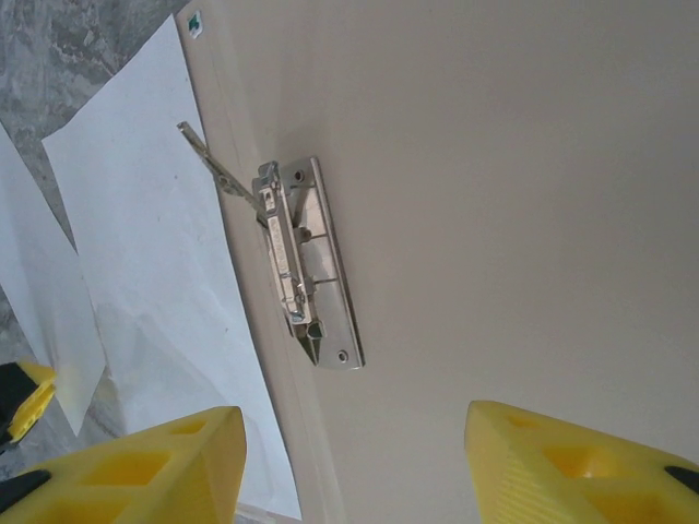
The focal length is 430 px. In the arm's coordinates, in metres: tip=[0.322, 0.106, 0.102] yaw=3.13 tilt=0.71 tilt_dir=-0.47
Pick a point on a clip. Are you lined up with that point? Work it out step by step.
Clip: at (300, 263)
Spot straight below the gripper: (493, 327)
Offset right in the picture: about -0.090 m
Offset up in the picture: about 0.018 m
Picture right, in the arm's axes = (cos(yaw), sin(yaw)) = (cos(3.13), sin(3.13)) = (-1.000, 0.012)
Picture up, in the arm's axes = (-sin(yaw), cos(yaw)) = (-0.012, -1.000)
Move = offset right * picture right + offset up * picture up = -0.090 * (-1.000, 0.012) + 0.018 * (-0.012, -1.000) = (0.090, -0.019) m
New position = tip + move = (0.322, 0.106) + (0.090, -0.019) = (0.412, 0.087) m
Distance to move = sqrt(0.090^2 + (-0.019)^2) = 0.092 m
Lined up (within 0.02 m)? 0.092 >= 0.02, so no
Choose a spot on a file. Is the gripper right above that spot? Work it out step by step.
File: at (142, 217)
Spot straight below the gripper: (493, 327)
Offset right in the picture: about -0.246 m
Offset up in the picture: about 0.038 m
Picture right, in the arm's axes = (cos(yaw), sin(yaw)) = (cos(3.13), sin(3.13)) = (-1.000, 0.012)
Picture up, in the arm's axes = (-sin(yaw), cos(yaw)) = (-0.012, -1.000)
Move = offset right * picture right + offset up * picture up = -0.246 * (-1.000, 0.012) + 0.038 * (-0.012, -1.000) = (0.246, -0.041) m
New position = tip + move = (0.322, 0.106) + (0.246, -0.041) = (0.568, 0.065) m
Distance to move = sqrt(0.246^2 + (-0.041)^2) = 0.249 m
Lined up (within 0.02 m)? 0.249 >= 0.02, so no
